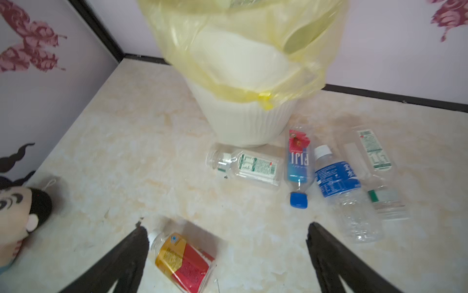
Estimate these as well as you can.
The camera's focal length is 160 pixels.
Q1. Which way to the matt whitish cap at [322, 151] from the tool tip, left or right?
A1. right

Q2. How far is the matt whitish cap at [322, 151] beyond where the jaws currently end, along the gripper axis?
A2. approximately 22.2 centimeters

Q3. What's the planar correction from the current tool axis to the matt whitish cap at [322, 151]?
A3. right: 19.6 centimeters, down: 8.1 centimeters

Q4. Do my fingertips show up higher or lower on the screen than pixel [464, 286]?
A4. higher

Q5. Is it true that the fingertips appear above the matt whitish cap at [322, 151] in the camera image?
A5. no

